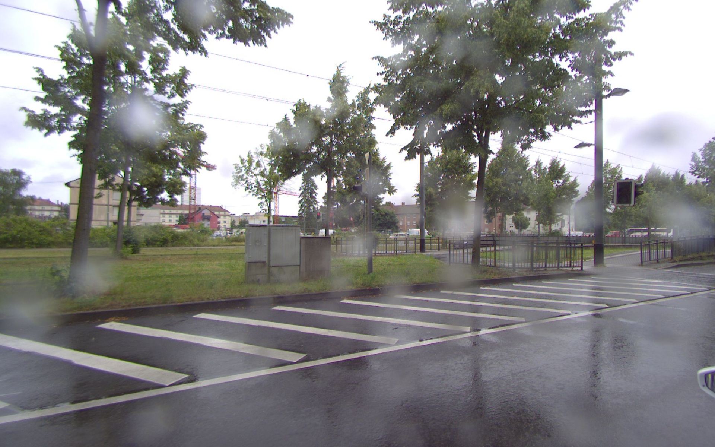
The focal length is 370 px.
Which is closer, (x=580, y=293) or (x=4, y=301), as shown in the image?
(x=4, y=301)

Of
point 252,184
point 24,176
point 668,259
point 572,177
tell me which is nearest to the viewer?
point 668,259

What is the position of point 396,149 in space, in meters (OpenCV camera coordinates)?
(1.10, -2.22, 11.00)

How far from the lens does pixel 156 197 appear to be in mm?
27308

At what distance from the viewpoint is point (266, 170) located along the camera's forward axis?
2949cm

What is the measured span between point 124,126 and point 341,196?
21.1 m

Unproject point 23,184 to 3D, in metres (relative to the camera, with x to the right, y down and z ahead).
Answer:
(-57.38, -6.91, 62.53)

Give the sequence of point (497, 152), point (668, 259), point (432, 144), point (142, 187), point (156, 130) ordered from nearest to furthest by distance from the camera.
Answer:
1. point (432, 144)
2. point (668, 259)
3. point (156, 130)
4. point (142, 187)
5. point (497, 152)

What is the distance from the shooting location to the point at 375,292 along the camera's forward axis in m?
7.97

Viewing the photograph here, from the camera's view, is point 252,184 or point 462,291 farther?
point 252,184

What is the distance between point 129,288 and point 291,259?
11.4 feet

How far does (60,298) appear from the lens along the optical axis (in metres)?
6.21

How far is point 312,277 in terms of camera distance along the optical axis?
9325 millimetres

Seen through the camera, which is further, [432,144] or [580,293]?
[432,144]

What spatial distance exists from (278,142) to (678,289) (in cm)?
1642

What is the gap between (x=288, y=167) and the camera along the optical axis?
64.5ft

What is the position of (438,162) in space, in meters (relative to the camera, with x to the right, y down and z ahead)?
(8.46, -6.62, 39.89)

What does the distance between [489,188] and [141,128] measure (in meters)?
38.1

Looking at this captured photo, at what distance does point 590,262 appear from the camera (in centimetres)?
1469

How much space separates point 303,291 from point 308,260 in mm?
2130

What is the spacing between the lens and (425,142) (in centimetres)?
1031

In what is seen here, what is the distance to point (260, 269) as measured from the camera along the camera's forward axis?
8.76 m

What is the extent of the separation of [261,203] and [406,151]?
23.3m
